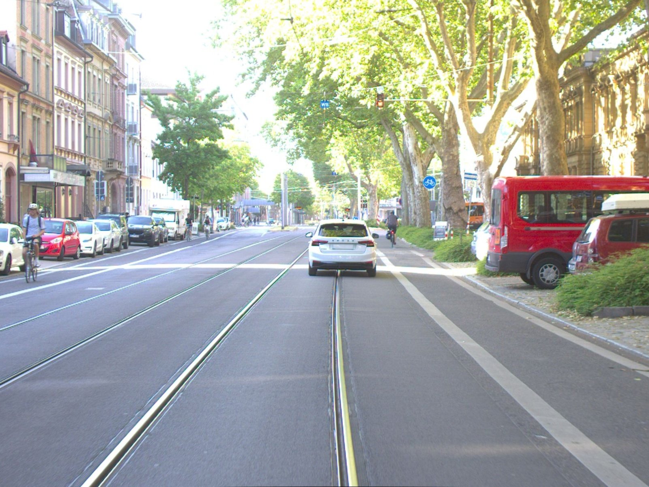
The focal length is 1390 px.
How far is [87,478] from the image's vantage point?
8.08 m

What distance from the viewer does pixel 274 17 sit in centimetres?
6596

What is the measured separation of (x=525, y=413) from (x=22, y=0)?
213 ft

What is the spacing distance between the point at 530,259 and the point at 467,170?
112 feet

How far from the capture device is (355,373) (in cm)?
1328

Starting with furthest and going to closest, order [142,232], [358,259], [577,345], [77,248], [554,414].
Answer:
[142,232] → [77,248] → [358,259] → [577,345] → [554,414]

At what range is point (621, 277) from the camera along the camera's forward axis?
2260cm

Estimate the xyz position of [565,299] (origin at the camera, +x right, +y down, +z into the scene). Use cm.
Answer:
(462, 107, 2662)

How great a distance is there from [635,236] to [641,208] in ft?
1.77

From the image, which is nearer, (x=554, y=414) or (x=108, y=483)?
(x=108, y=483)

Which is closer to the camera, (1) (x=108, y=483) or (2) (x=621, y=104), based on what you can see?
(1) (x=108, y=483)

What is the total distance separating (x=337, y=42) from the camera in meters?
60.1

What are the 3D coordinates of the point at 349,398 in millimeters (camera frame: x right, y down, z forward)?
(215, 1319, 11926)

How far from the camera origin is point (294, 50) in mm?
67926

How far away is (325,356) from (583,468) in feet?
21.2

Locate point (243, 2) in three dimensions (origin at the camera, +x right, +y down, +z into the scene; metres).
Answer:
(-3.97, -11.69, 67.80)

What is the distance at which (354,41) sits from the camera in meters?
56.3

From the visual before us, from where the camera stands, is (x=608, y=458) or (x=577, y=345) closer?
(x=608, y=458)

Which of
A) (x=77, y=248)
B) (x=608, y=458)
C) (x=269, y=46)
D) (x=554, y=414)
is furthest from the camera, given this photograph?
(x=269, y=46)

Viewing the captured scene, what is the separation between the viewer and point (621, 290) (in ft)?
72.9

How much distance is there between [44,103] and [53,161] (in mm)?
3196

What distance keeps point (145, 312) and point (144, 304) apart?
217cm

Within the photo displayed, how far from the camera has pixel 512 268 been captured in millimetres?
30477
